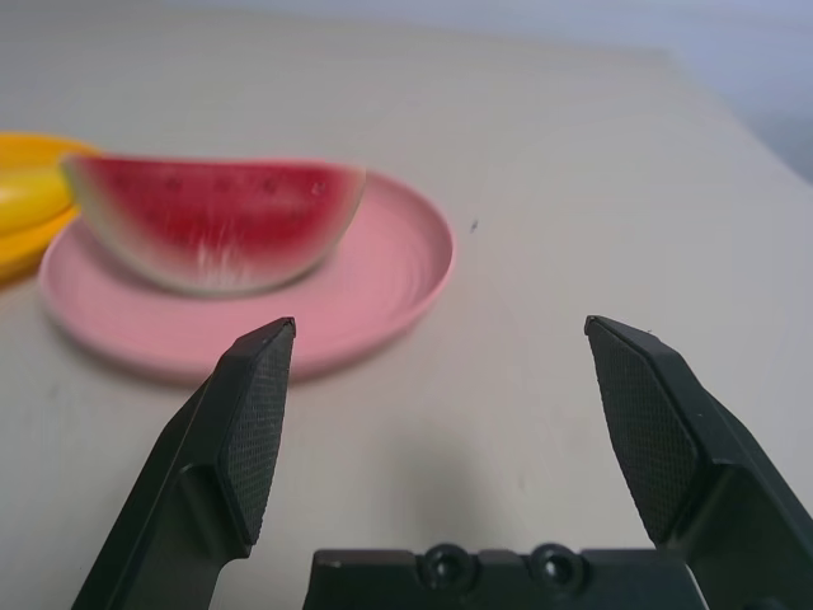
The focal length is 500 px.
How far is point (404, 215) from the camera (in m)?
0.315
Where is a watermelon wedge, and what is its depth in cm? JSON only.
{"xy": [211, 219], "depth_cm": 22.3}
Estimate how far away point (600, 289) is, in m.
0.285
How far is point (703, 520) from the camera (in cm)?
8.1
